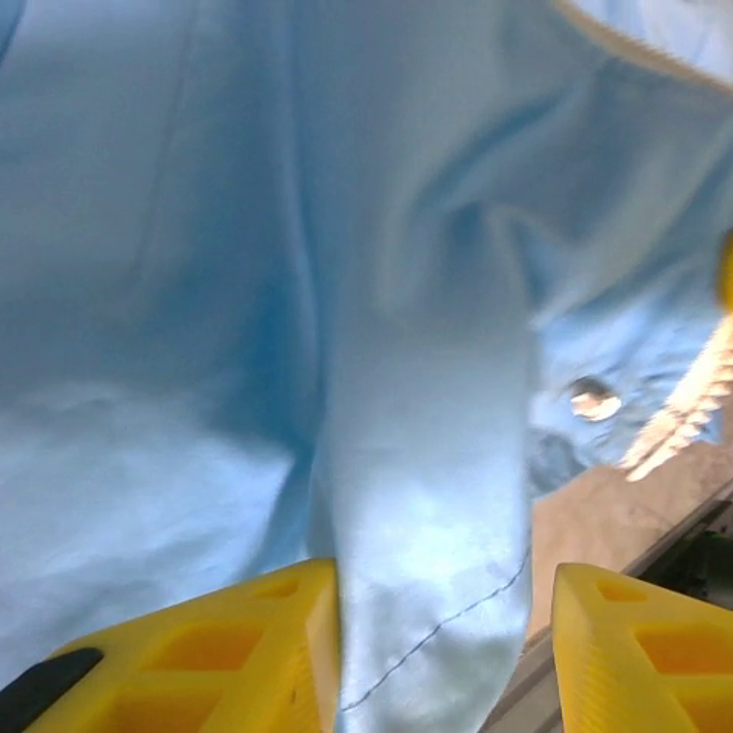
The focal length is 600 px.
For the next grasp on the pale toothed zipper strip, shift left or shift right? right
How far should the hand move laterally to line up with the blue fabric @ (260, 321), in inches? 2.0 inches left
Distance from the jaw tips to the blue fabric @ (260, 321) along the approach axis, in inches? 3.2 inches
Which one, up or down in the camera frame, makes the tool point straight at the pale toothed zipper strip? up
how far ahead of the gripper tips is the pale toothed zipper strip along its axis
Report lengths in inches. 1.5 inches
